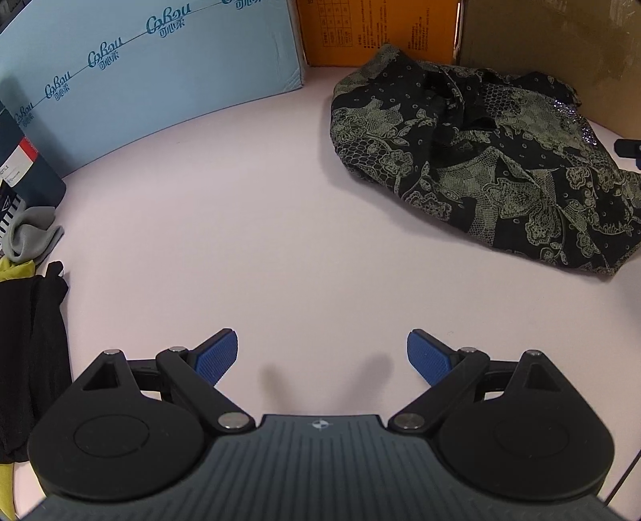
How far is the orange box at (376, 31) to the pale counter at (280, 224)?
27.7 cm.
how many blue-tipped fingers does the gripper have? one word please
two
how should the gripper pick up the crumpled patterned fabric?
pinch a raised fold gently and lift slowly so it doesn't snag or pull.
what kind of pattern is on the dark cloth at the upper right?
a lacy floral print
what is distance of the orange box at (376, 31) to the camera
27.5 cm.
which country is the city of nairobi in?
nairobi is in kenya.
